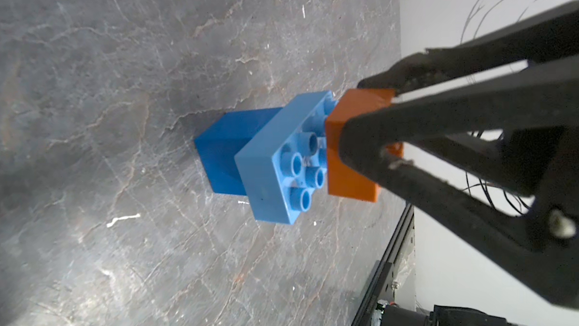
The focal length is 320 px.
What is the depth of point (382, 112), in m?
0.101
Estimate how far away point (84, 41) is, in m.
0.121
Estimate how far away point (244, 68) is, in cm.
19.8
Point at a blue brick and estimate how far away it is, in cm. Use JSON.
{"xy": [281, 164], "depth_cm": 12.9}
